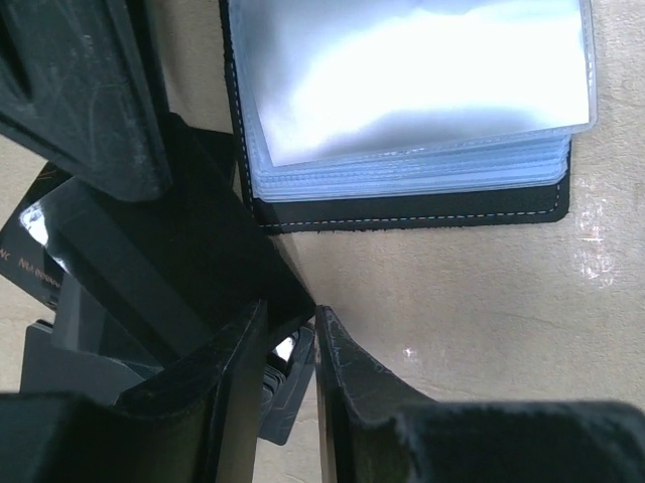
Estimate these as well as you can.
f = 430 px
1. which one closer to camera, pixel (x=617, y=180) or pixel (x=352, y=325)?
pixel (x=617, y=180)
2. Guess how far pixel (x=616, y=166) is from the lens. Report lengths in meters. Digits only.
0.131
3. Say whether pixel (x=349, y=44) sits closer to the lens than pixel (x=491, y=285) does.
Yes
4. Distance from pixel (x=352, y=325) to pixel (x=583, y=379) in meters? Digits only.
0.081
